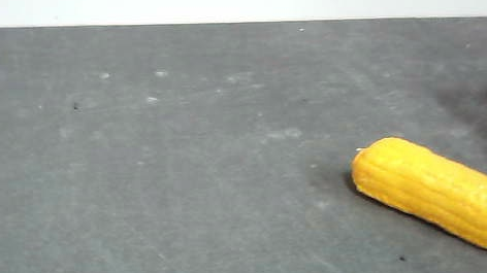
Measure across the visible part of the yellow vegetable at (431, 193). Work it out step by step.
Real span: about 4.3 cm
Opposite edges: (421, 219), (447, 159)
Span in pixels = sqrt((447 - 421)^2 + (219 - 159)^2) = 65 px
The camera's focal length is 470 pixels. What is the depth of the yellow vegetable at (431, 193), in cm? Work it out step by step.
Depth = focal length * real span / span in pixels = 470 * 4.3 / 65 = 31.1 cm
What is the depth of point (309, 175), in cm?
36.7
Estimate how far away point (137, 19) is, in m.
0.664
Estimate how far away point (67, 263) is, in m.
0.283
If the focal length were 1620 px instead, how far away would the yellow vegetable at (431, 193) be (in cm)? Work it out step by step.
Depth = focal length * real span / span in pixels = 1620 * 4.3 / 65 = 107.2 cm
